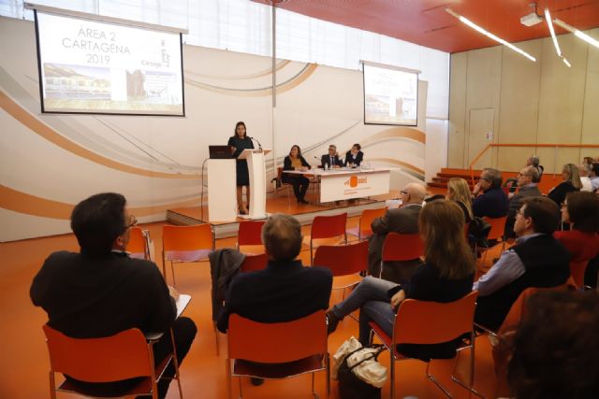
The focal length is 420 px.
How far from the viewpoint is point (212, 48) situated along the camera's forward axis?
7844mm

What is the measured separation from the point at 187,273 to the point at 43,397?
7.53 ft

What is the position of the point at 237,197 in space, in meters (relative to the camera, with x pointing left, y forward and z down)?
(1.00, 6.67, -0.03)

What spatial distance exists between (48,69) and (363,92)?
6.77 m

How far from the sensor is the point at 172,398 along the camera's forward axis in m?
2.35

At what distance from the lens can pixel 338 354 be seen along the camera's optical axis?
226cm

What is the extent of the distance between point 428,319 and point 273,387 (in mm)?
1043

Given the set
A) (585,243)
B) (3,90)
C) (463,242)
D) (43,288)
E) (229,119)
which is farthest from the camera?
(229,119)

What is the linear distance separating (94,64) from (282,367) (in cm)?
602

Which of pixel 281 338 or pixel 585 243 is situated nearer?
pixel 281 338

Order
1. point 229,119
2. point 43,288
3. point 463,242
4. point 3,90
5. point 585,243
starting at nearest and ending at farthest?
point 43,288, point 463,242, point 585,243, point 3,90, point 229,119

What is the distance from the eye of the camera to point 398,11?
9.00 m

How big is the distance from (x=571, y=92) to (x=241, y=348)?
12.2 meters

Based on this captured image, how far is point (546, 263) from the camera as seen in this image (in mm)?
2221

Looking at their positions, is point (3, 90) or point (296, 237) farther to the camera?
point (3, 90)

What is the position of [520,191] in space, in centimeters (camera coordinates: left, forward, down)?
(-261, 491, -10)

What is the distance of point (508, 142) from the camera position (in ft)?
40.0

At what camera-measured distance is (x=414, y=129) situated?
11.7 metres

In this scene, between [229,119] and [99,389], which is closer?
[99,389]

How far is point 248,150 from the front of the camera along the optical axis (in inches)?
231

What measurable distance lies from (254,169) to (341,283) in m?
3.19

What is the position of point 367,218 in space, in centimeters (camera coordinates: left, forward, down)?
(-75, 463, 21)

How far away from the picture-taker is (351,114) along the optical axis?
1005 centimetres
